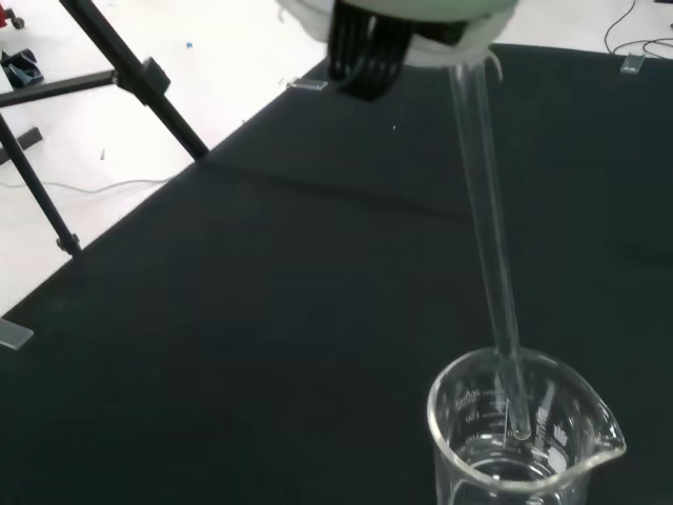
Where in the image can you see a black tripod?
[118,80]

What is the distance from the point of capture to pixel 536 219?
0.498 meters

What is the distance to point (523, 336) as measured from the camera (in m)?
0.409

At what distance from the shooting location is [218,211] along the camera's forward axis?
0.560m

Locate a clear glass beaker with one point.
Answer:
(519, 437)

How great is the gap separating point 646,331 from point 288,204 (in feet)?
0.969

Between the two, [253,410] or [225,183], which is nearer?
[253,410]

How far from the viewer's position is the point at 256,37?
289.8cm

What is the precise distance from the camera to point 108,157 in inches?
87.25

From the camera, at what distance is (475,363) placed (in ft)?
0.907

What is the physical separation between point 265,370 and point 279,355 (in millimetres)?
15

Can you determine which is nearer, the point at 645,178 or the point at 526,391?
the point at 526,391

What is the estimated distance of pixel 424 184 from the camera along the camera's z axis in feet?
1.815

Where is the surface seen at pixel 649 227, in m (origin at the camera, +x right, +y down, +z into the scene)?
(0.226, -0.019, 0.474)

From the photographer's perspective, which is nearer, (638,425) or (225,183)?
(638,425)

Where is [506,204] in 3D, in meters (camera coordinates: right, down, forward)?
(0.134, -0.039, 0.516)

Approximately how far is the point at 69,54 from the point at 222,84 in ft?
3.070

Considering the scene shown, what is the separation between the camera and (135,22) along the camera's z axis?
3257mm

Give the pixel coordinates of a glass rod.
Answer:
(487, 242)

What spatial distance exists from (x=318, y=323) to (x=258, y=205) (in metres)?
0.161
